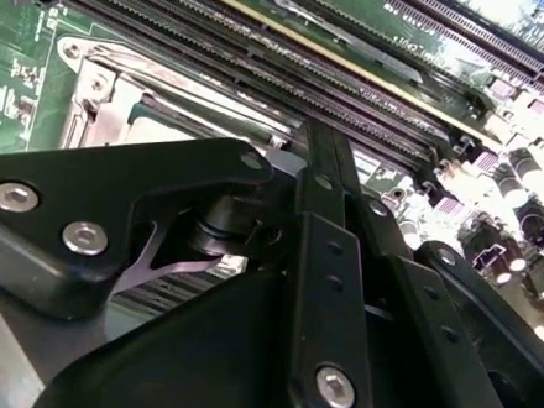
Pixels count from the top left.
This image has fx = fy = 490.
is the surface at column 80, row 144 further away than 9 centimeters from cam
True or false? True
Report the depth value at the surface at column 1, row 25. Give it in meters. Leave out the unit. 0.161
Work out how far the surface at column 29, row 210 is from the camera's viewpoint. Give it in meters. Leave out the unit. 0.072
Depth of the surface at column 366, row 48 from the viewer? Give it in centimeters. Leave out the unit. 13.6
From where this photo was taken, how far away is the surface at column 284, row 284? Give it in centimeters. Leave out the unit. 8.5
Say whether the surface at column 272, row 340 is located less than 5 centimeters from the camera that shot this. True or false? False
